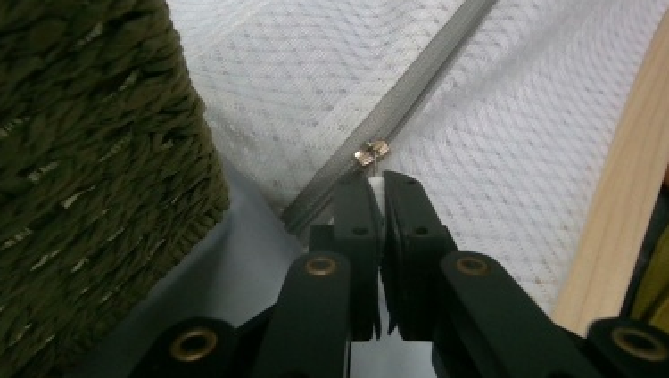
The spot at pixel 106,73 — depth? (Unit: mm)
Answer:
Around 56 mm.
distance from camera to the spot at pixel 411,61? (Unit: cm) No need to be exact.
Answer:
Around 16 cm.
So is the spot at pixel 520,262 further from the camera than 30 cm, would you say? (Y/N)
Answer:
N.
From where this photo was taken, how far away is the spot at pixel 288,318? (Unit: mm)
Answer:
Around 59 mm.
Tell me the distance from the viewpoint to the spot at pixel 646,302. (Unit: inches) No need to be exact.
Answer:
Around 9 in.
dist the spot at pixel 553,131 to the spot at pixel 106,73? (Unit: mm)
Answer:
Around 180 mm.
